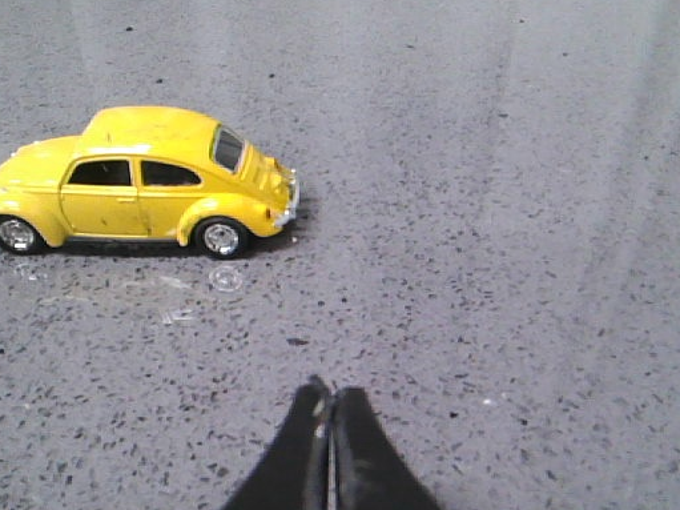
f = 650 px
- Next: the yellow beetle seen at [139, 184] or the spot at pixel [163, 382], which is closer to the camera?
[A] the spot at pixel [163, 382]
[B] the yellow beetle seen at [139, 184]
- A
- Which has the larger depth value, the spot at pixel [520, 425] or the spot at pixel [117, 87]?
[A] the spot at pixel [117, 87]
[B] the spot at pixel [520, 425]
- A
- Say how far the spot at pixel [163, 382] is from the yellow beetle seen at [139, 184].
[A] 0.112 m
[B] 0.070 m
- B
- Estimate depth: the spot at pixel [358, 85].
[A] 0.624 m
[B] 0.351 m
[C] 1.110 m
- B
